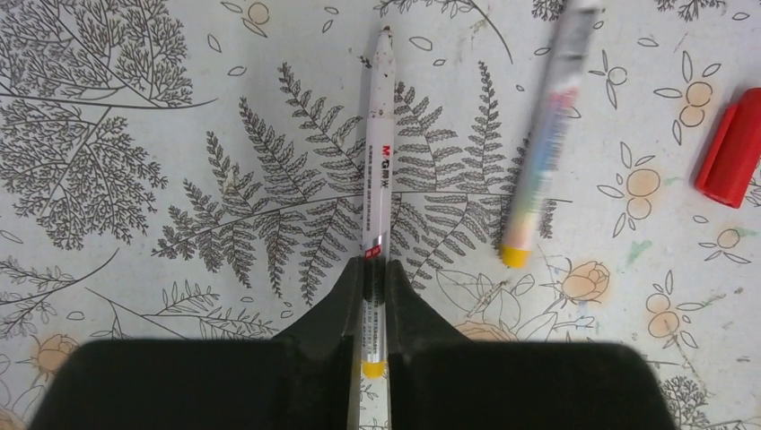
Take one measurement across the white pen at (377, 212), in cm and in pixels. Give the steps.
Physical size: about 13.1 cm
Endpoints: (371, 377), (384, 28)
Apparent size = sqrt((384 - 371)^2 + (377 - 28)^2) = 349 px
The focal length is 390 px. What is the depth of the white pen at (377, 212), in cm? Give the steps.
Depth = focal length * physical size / apparent size = 390 * 13.1 / 349 = 14.6 cm
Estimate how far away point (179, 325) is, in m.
0.16
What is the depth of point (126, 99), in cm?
14.1
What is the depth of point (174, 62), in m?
0.14
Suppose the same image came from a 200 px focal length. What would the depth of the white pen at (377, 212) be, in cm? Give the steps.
Depth = focal length * physical size / apparent size = 200 * 13.1 / 349 = 7.5 cm
